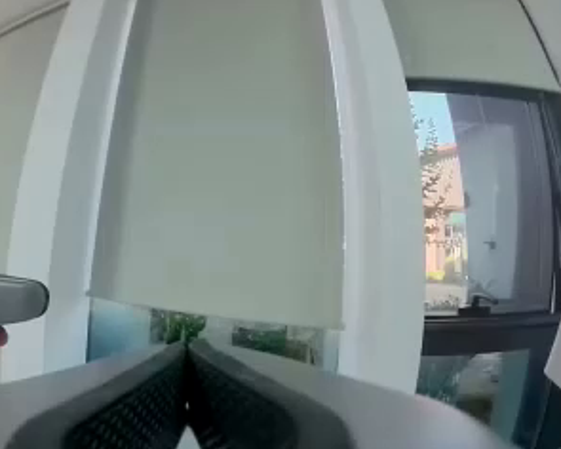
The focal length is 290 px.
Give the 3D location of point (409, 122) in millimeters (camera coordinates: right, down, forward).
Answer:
(260, -191, 549)

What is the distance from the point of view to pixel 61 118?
2.004 feet

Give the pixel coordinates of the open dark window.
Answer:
(480, 214)

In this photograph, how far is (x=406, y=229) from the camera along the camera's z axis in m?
0.526

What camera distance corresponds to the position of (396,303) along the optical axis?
1.680 ft

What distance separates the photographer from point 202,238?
720 millimetres

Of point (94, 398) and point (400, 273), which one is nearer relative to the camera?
point (94, 398)

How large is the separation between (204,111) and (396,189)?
546 millimetres

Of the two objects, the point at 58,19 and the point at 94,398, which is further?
the point at 58,19

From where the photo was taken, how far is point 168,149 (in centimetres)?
75.1

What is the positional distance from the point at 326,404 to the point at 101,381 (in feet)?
0.208

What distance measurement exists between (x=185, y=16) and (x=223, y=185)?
0.649 m

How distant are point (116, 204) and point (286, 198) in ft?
1.593

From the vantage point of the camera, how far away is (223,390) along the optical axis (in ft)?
0.289

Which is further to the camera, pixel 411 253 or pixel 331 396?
pixel 411 253

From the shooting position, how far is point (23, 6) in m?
0.822

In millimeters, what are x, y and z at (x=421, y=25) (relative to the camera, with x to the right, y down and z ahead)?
(471, -589, 778)

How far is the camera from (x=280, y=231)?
71.7 centimetres
